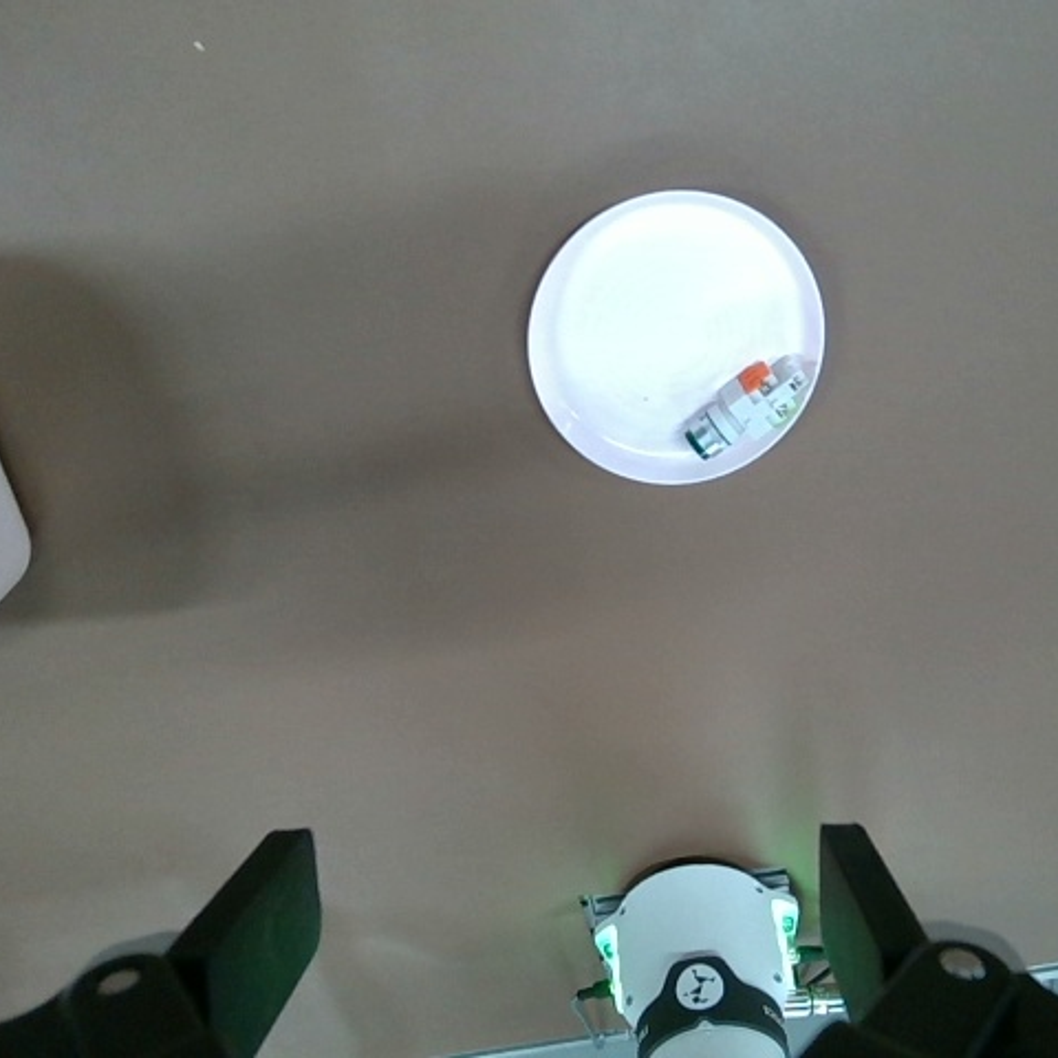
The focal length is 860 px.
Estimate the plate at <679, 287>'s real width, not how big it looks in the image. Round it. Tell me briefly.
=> Something like 18 cm.
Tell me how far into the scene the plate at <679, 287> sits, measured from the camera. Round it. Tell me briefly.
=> Looks like 53 cm.
